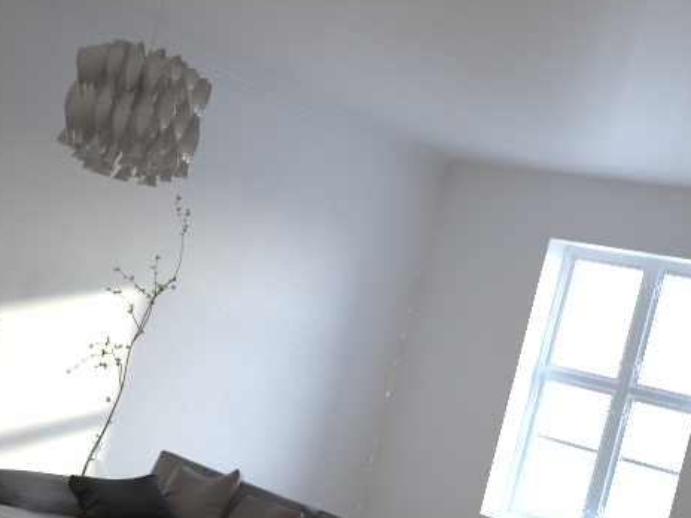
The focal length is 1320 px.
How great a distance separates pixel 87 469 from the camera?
252 inches

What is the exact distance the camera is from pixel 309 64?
6.74 m

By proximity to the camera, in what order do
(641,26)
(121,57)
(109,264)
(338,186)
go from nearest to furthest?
(121,57) → (641,26) → (109,264) → (338,186)

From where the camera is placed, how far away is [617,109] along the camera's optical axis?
19.6ft

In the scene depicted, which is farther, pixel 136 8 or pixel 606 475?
pixel 606 475

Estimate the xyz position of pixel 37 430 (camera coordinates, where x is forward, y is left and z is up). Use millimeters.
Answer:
(6581, 1536, -860)

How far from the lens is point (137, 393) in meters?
7.01

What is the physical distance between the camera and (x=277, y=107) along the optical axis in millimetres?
7475

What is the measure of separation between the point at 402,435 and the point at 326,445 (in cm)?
52

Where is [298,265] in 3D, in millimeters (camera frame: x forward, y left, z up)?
(7761, 274, -42)

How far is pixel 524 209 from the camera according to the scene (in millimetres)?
8123

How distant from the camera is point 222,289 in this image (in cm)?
735

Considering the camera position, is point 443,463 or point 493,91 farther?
point 443,463

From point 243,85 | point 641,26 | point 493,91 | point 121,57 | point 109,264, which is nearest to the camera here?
point 121,57

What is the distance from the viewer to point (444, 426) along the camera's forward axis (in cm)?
815

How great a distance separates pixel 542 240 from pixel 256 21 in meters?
2.64

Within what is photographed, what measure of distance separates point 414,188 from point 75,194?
8.41 ft

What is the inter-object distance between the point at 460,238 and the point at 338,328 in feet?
3.28

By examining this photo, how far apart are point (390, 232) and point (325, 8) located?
2921 millimetres

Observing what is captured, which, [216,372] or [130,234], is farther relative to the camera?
[216,372]

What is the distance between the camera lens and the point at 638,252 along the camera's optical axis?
756 centimetres

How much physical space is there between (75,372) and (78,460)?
18.5 inches

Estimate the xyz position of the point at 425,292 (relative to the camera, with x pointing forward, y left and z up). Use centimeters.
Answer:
(849, -51, -22)
